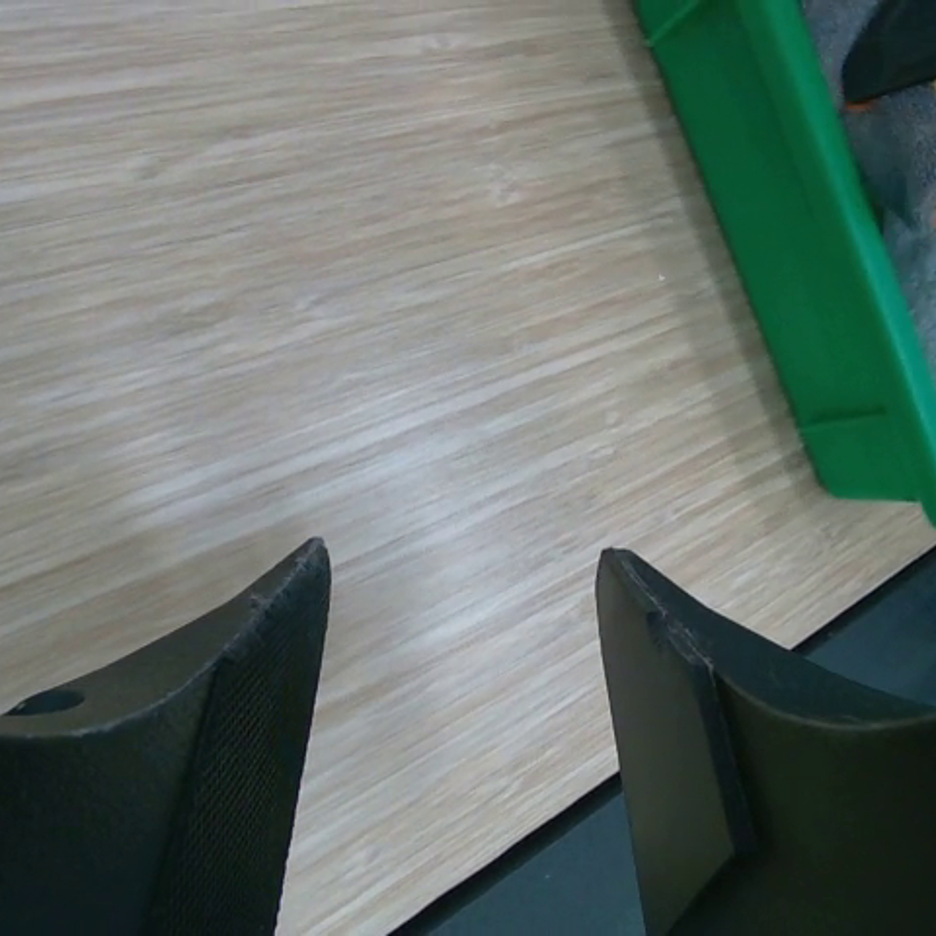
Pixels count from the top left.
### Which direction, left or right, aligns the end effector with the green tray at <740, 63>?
Right

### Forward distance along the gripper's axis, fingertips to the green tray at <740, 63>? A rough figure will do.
Approx. 7 in

